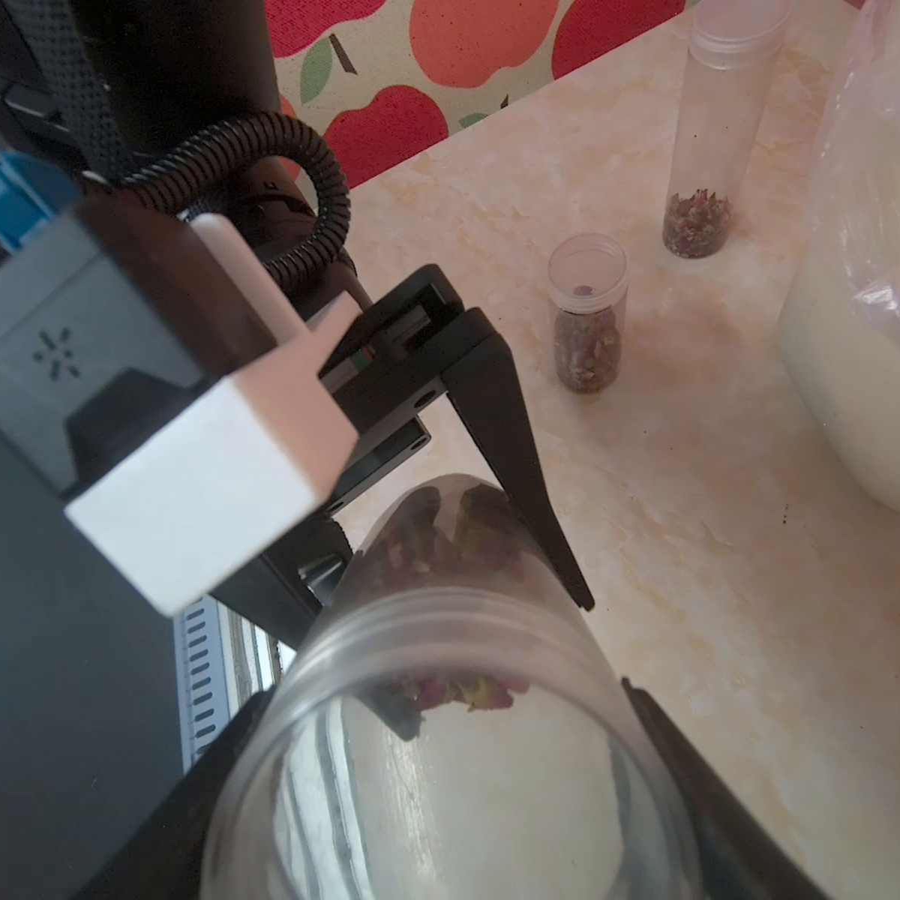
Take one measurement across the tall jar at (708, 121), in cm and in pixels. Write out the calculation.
Physical size ~ 5.4 cm
Edges: (679, 115), (755, 133)
Apparent size = sqrt((755 - 679)**2 + (133 - 115)**2) = 78 px
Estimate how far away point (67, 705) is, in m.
0.436
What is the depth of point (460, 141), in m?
0.597
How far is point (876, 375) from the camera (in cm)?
27.5
